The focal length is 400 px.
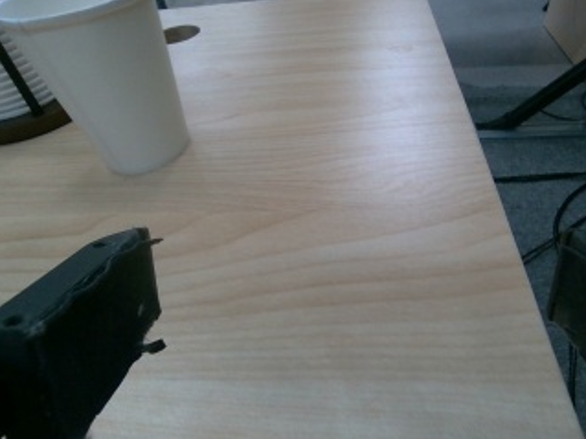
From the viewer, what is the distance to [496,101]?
1.413m

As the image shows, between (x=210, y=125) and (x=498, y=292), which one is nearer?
(x=498, y=292)

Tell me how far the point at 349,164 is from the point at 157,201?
107 millimetres

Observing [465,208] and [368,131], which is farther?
[368,131]

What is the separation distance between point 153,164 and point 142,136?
0.020 m

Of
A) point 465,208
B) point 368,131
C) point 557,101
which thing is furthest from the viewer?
point 557,101

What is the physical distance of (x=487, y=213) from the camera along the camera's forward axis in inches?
7.08

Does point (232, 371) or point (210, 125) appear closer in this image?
point (232, 371)

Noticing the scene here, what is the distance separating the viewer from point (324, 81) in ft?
0.955

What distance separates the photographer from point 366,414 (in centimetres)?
12.9

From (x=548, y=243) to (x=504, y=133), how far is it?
0.481 meters

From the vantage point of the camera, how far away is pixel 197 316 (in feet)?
0.541

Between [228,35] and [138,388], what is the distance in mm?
333

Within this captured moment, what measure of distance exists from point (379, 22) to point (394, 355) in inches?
12.56

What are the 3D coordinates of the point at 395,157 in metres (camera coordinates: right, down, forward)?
(0.057, -0.035, 0.219)

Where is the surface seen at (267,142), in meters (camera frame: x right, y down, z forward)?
(-0.015, -0.047, 0.246)

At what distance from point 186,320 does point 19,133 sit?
0.704ft

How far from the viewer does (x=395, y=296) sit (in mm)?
157

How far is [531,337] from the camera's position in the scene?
0.449 feet

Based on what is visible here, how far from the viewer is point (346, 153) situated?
227 mm

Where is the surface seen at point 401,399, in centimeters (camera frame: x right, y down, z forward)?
(3.6, 6.0, 13.0)

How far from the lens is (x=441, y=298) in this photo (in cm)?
15.3

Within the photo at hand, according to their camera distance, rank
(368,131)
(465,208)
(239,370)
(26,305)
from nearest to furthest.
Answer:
(26,305) → (239,370) → (465,208) → (368,131)
